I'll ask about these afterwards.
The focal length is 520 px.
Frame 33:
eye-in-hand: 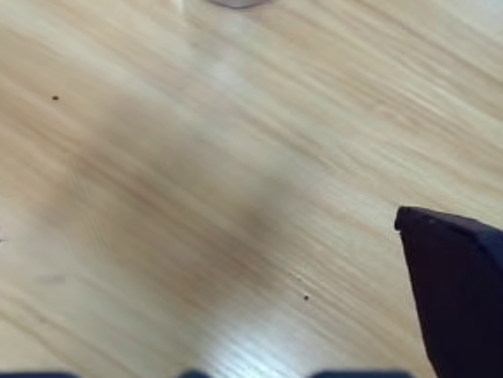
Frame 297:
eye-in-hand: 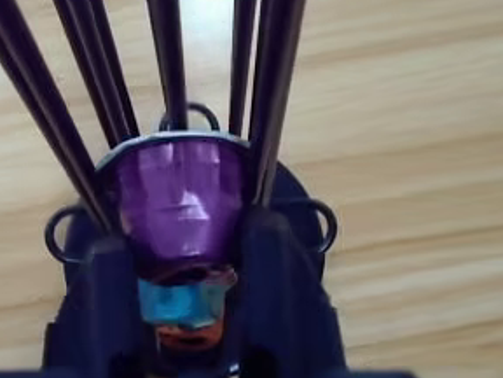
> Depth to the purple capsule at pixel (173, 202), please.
approx. 4.1 inches
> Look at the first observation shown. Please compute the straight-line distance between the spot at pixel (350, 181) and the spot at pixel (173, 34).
approx. 4.6 inches
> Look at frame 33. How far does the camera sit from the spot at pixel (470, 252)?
approx. 3.8 inches
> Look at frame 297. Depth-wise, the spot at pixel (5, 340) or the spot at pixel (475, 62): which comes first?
the spot at pixel (5, 340)
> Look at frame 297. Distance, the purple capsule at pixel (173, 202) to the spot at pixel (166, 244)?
approx. 0.3 inches
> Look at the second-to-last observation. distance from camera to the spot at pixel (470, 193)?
approx. 10.8 inches
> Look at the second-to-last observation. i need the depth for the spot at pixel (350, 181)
approx. 10.6 inches
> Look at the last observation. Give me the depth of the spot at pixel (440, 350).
approx. 8.5 inches
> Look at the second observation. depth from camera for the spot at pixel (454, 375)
approx. 8.3 inches
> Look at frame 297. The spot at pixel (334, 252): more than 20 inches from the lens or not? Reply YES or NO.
NO
